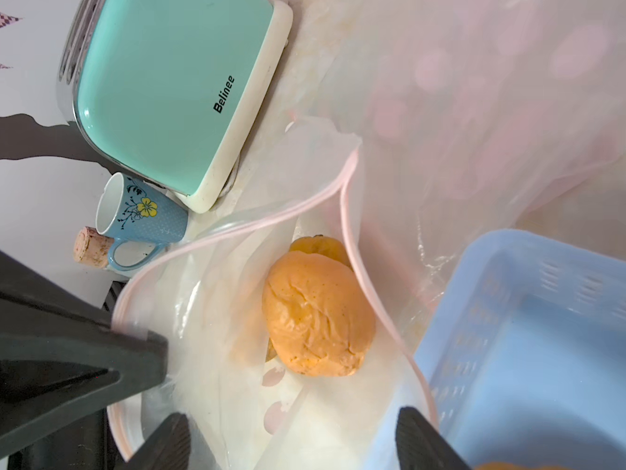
If someone accidentally deleted half the image and the part of the pale blue perforated basket near <585, 359> vanished, which half went, left or right?
=> right
To drag the pale blue perforated basket near <585, 359> away from the centre of the photo, which way should it be pulled, right or left?
=> right
With columns numbered from the left edge, is the column shift that would bring the blue flowered mug near <137, 213> to the centre negative or positive?
=> positive
